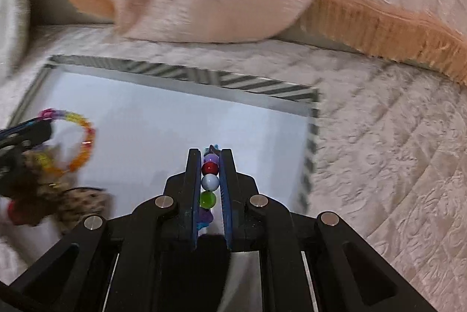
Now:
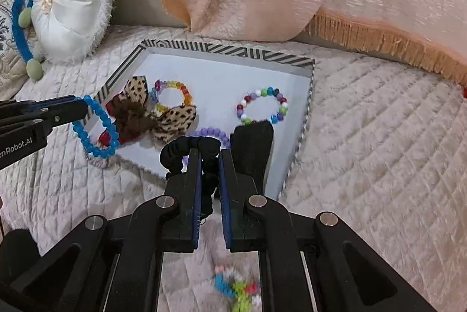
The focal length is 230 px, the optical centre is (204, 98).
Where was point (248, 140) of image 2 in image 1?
[181, 282]
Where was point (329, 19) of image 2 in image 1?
[341, 7]
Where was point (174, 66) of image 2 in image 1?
[87, 94]
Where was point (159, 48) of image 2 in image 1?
[71, 65]
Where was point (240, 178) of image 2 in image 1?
on the gripper
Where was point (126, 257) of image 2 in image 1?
on the gripper
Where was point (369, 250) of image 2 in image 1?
on the gripper
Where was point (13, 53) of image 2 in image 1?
out of view
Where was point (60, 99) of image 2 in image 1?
moved
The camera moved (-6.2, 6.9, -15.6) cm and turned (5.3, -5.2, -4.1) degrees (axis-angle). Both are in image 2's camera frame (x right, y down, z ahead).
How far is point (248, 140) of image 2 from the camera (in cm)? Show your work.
Same point in image 1: (181, 282)
Lens distortion: too large to triangulate
Estimated depth ≈ 25.0 cm
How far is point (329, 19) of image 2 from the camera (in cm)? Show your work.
Same point in image 1: (341, 7)
Lens distortion: too large to triangulate
Estimated depth ≈ 30.9 cm
